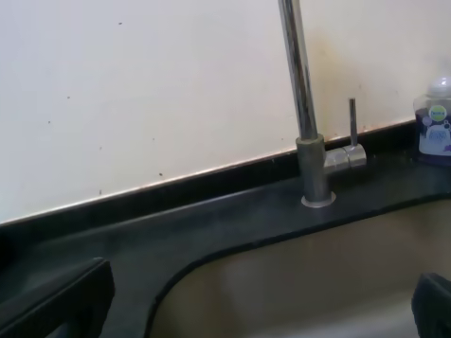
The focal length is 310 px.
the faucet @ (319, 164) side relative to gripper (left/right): Right
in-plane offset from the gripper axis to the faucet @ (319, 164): 7.1 cm to the right, 11.2 cm down
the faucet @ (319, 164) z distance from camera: 42.0 cm
